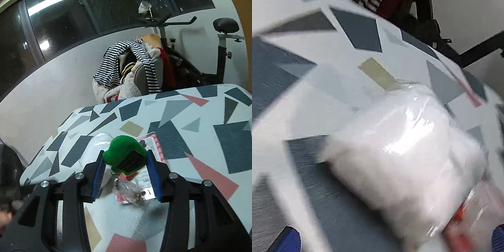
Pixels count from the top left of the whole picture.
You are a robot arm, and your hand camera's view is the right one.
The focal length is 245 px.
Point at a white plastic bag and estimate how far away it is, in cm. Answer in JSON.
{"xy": [408, 160], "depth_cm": 16.3}
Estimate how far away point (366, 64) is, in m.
0.308
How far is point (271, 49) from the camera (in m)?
0.216
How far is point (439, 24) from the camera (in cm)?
118.9
